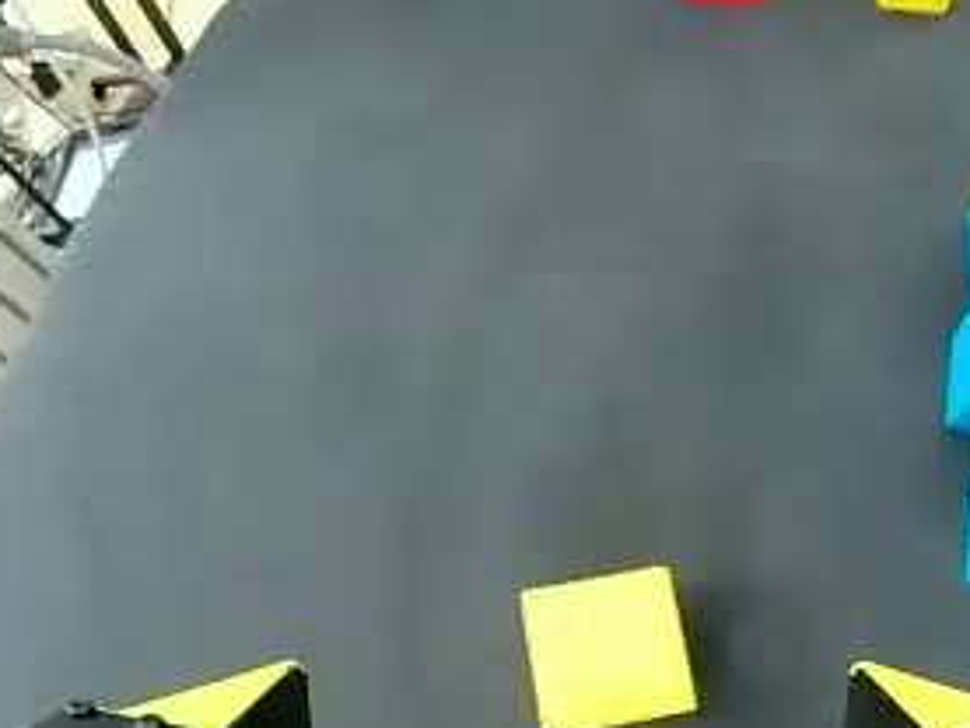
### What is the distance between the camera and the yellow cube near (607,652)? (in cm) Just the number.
14.0

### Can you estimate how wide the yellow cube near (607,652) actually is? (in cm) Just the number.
3.1

